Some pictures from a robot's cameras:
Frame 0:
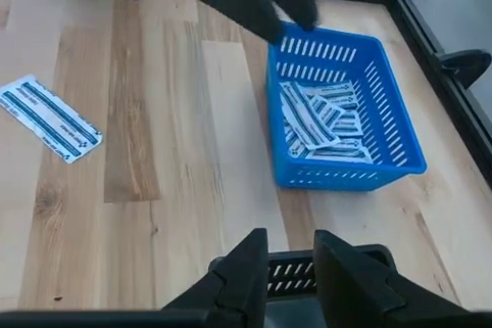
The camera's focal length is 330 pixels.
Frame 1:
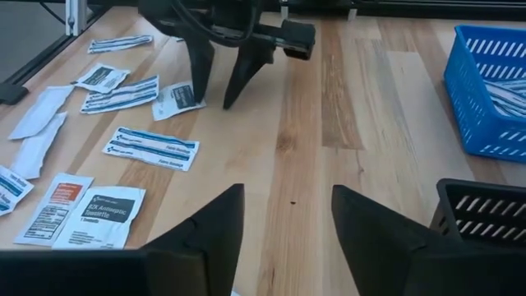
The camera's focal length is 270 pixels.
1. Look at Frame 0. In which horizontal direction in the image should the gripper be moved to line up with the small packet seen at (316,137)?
right
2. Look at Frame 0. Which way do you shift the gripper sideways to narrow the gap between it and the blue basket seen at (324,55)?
right
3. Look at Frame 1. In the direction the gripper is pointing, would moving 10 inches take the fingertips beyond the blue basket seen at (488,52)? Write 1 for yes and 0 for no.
1
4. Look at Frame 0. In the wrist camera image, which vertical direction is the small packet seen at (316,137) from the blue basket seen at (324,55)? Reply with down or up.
down
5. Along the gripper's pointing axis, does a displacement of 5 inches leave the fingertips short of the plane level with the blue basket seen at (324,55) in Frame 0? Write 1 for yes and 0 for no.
1
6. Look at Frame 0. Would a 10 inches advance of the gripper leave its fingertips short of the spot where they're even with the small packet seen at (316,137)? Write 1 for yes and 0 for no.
0
